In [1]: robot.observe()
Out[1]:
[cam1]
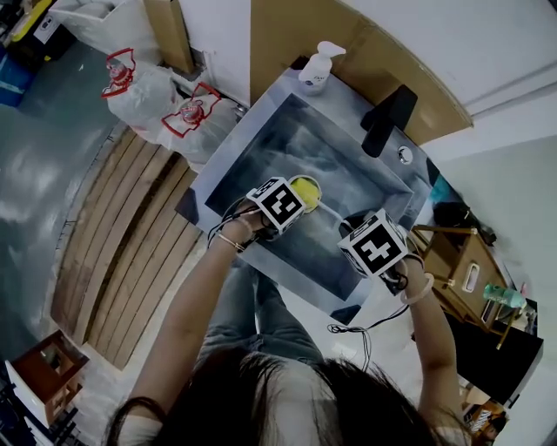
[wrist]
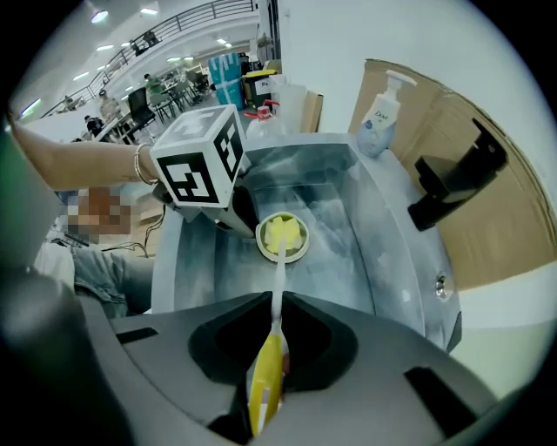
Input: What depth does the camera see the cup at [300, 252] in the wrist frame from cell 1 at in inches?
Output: Approximately 8.6 inches
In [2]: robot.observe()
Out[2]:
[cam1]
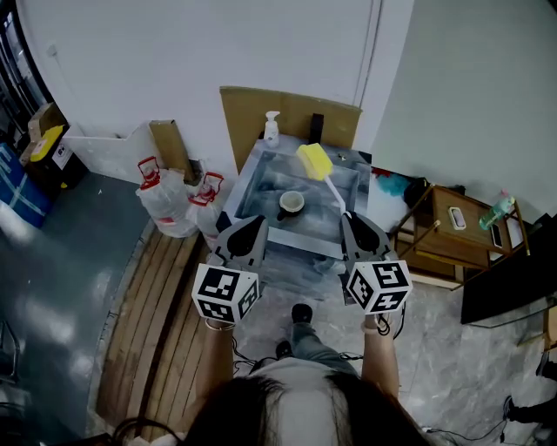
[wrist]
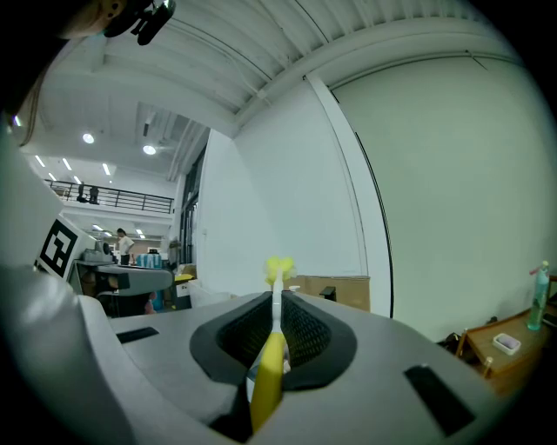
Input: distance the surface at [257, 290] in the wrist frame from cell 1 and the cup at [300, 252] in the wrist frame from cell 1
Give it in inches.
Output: Approximately 4.7 inches
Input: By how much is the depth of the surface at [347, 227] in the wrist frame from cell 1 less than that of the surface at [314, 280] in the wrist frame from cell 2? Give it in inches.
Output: 13.2 inches
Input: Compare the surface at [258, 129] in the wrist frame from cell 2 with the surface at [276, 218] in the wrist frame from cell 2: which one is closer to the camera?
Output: The surface at [276, 218] in the wrist frame from cell 2
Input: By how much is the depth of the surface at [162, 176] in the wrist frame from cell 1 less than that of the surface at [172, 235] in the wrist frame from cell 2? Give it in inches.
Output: 163.2 inches
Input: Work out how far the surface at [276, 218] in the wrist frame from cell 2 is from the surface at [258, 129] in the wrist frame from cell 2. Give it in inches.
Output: Approximately 41.3 inches
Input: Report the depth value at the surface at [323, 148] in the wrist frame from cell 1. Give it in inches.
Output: Approximately 10.3 inches
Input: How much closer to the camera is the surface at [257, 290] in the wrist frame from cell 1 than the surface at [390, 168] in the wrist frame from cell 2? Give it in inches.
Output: 14.3 inches
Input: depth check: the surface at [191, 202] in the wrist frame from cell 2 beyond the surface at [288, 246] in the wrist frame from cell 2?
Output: Yep
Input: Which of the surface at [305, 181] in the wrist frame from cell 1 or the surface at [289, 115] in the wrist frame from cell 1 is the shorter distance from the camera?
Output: The surface at [305, 181] in the wrist frame from cell 1
